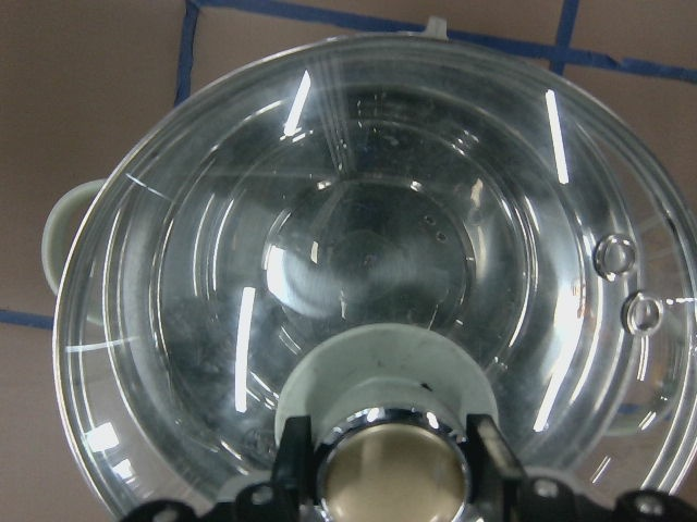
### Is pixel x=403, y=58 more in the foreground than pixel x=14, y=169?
yes

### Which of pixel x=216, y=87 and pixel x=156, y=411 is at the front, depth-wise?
pixel x=216, y=87

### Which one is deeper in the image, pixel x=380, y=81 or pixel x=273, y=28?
pixel x=273, y=28

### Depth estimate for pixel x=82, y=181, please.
about 34.6 cm

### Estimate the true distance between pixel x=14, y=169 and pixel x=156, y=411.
about 24.2 cm

